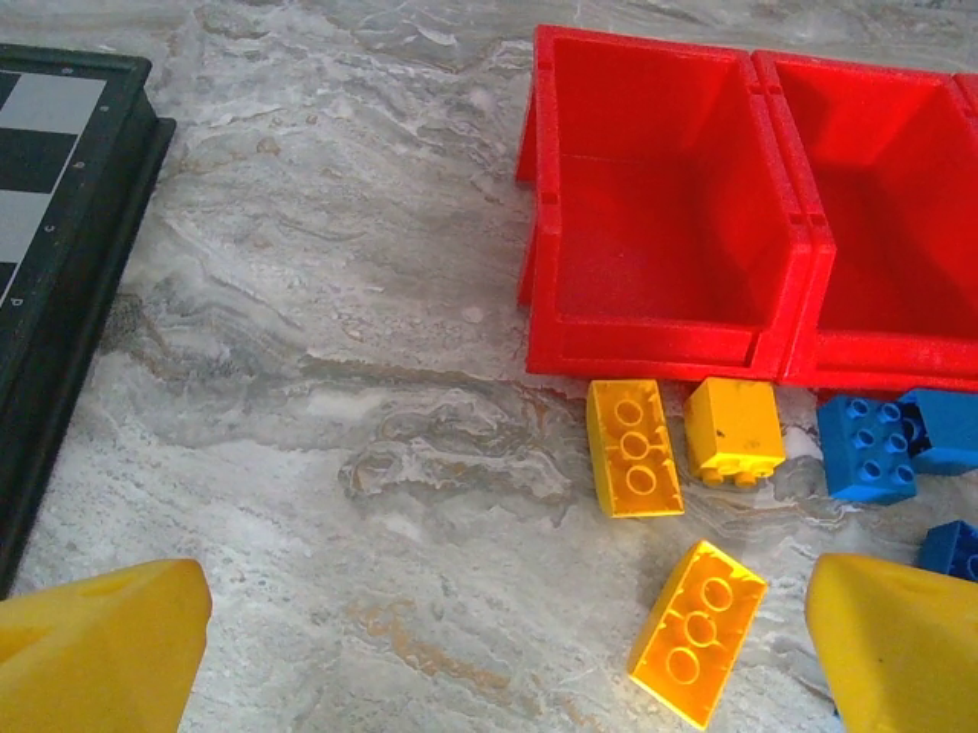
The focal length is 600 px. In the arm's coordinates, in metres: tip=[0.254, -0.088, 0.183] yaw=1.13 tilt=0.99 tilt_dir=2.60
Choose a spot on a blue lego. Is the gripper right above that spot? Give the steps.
Blue lego: at (949, 550)
Where the gripper would land: (447, 669)
Offset right in the picture ~ 0.216 m
Offset up in the picture ~ 0.046 m
Picture right, in the arm's axes = (cos(yaw), sin(yaw)) = (cos(1.13), sin(1.13)) = (0.427, 0.904)
Picture up, in the arm's axes = (-sin(yaw), cos(yaw)) = (-0.904, 0.427)
Move = offset right * picture right + offset up * picture up = 0.216 * (0.427, 0.904) + 0.046 * (-0.904, 0.427) = (0.051, 0.215) m
Target = tip + move = (0.254, -0.088) + (0.051, 0.215) = (0.305, 0.127) m
Distance to move = sqrt(0.051**2 + 0.215**2) = 0.221 m
Lined up (within 0.02 m)? 0.221 >= 0.02, so no
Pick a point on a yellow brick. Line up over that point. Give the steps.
Yellow brick: at (636, 480)
Where the gripper would land: (447, 669)
Offset right in the picture ~ 0.080 m
Offset up in the picture ~ 0.075 m
Picture right, in the arm's axes = (cos(yaw), sin(yaw)) = (cos(1.13), sin(1.13)) = (0.427, 0.904)
Picture up, in the arm's axes = (-sin(yaw), cos(yaw)) = (-0.904, 0.427)
Move = offset right * picture right + offset up * picture up = 0.080 * (0.427, 0.904) + 0.075 * (-0.904, 0.427) = (-0.034, 0.104) m
Target = tip + move = (0.254, -0.088) + (-0.034, 0.104) = (0.220, 0.016) m
Distance to move = sqrt((-0.034)**2 + 0.104**2) = 0.109 m
Lined up before the move (within 0.02 m)? 0.109 >= 0.02, so no
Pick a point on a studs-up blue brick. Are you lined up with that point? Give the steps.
Studs-up blue brick: at (864, 443)
Where the gripper would land: (447, 669)
Offset right in the picture ~ 0.193 m
Offset up in the picture ~ 0.095 m
Picture right, in the arm's axes = (cos(yaw), sin(yaw)) = (cos(1.13), sin(1.13)) = (0.427, 0.904)
Picture up, in the arm's axes = (-sin(yaw), cos(yaw)) = (-0.904, 0.427)
Move = offset right * picture right + offset up * picture up = 0.193 * (0.427, 0.904) + 0.095 * (-0.904, 0.427) = (-0.003, 0.215) m
Target = tip + move = (0.254, -0.088) + (-0.003, 0.215) = (0.251, 0.127) m
Distance to move = sqrt((-0.003)**2 + 0.215**2) = 0.215 m
Lined up (within 0.02 m)? 0.215 >= 0.02, so no
